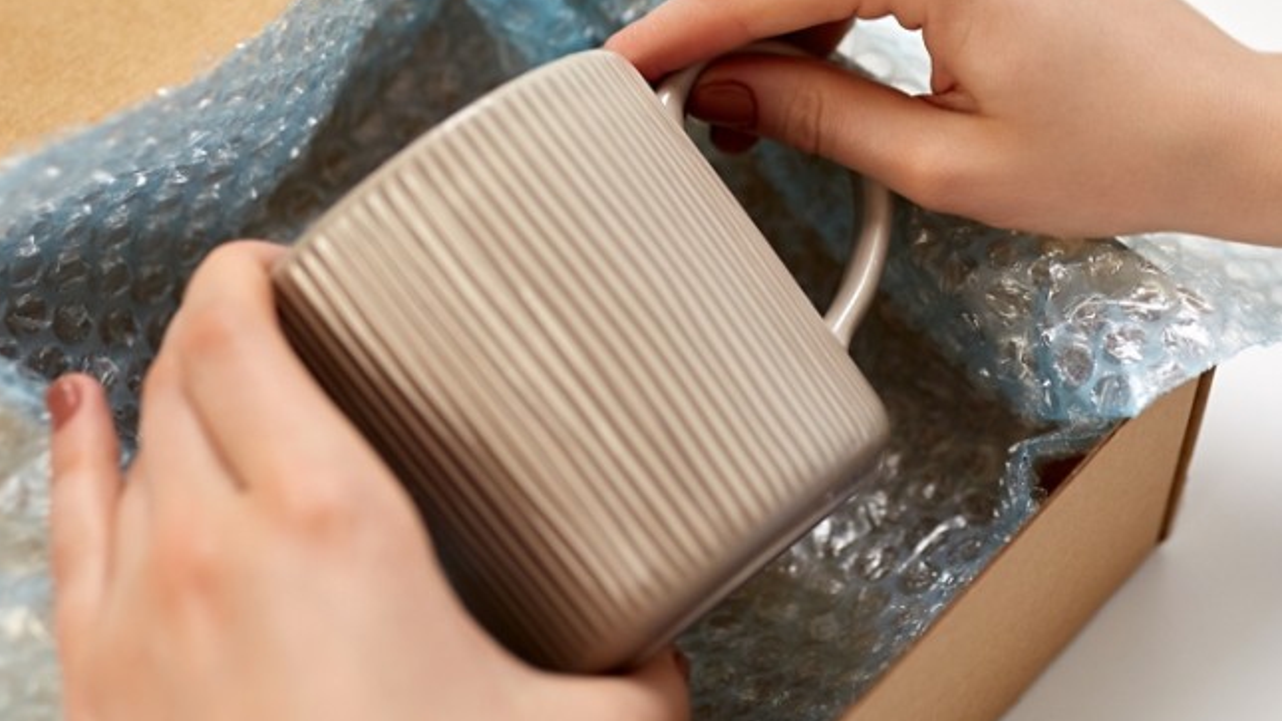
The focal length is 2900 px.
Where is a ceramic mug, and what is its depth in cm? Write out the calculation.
Location: (587, 360)
Edges: (420, 142), (746, 575)
Size in the image = √((746 - 420)² + (575 - 142)²) = 542 px
True size ≈ 9.7 cm
Distance from the camera = focal length × true size / size in the image = 2900 × 9.7 / 542 = 51.9 cm
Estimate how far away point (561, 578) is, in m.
0.517
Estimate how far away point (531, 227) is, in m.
0.522
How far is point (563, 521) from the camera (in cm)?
51.7
